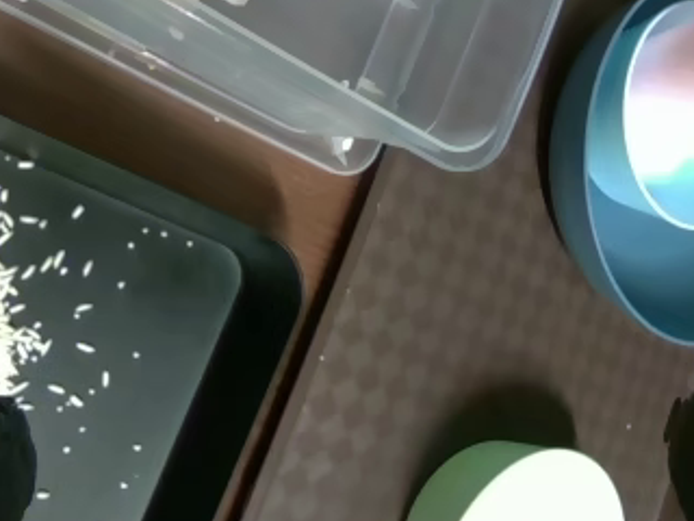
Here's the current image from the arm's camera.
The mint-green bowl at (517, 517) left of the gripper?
nope
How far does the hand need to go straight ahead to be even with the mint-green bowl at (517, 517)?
Still 18.7 cm.
